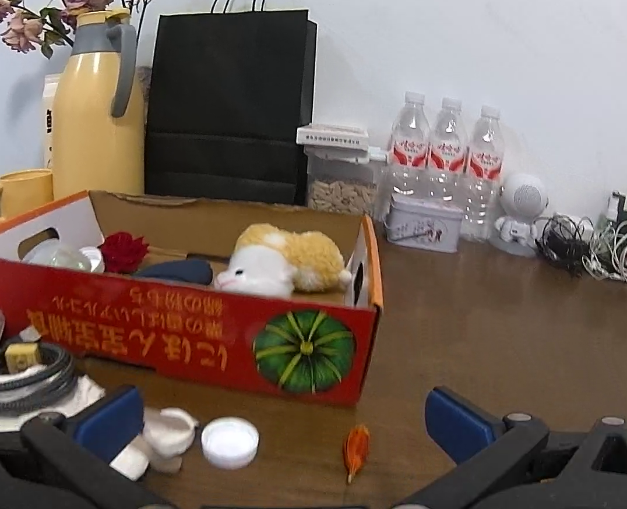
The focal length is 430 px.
Query: Work out whether the white cap at (230, 442) or the red cardboard box at (192, 327) is the more distant one.
Result: From the camera's viewpoint, the farther of the white cap at (230, 442) and the red cardboard box at (192, 327) is the red cardboard box.
Query: In the actual world, the plush toy at (291, 257) is how far from the orange scrap at (355, 449)? Round it.
Result: Straight-line distance, the plush toy at (291, 257) to the orange scrap at (355, 449): 20 centimetres.
Query: Between the red cardboard box at (192, 327) and the white cap at (230, 442), what's the distance? Round it.
Result: The white cap at (230, 442) lies at a distance from the red cardboard box at (192, 327) of about 7 centimetres.
